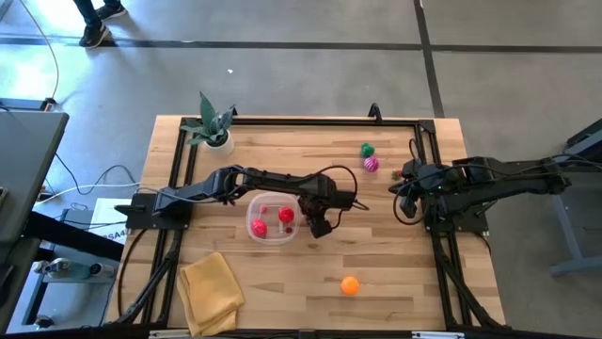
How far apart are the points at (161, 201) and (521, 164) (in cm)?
97.6
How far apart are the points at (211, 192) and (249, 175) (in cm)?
12.1
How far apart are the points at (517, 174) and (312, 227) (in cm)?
54.7
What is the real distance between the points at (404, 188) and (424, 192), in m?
0.053
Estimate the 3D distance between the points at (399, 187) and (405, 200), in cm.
8.1
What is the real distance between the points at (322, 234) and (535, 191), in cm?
59.0
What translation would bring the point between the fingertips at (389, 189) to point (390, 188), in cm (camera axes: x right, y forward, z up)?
-0.1, -1.3, 0.4
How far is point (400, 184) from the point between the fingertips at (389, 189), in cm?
4.3
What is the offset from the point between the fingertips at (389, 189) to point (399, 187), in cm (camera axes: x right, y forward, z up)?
1.5, -4.1, 0.8
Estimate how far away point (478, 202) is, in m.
0.877
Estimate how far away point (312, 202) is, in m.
0.843
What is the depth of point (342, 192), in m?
0.848
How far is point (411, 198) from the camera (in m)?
0.779
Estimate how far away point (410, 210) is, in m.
0.770
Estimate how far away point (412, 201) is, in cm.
77.7
